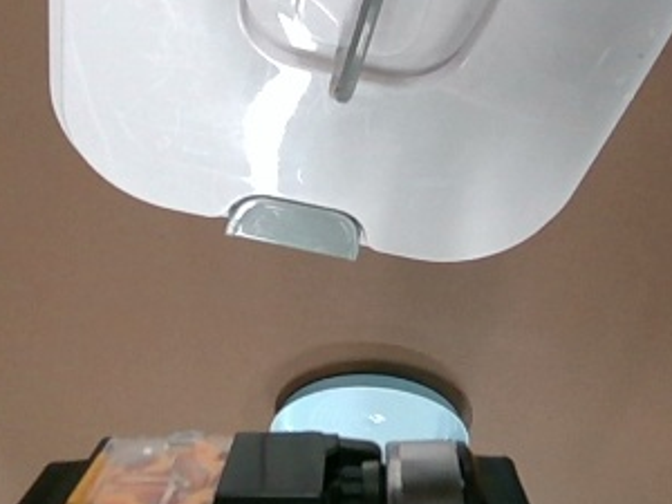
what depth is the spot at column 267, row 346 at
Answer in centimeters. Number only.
74.7

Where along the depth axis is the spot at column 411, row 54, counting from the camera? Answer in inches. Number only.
13.3

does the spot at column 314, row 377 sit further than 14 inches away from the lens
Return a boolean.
True

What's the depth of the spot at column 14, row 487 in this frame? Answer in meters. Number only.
0.975

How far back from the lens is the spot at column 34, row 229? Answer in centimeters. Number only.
65.5

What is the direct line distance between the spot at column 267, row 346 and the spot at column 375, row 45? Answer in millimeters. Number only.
448

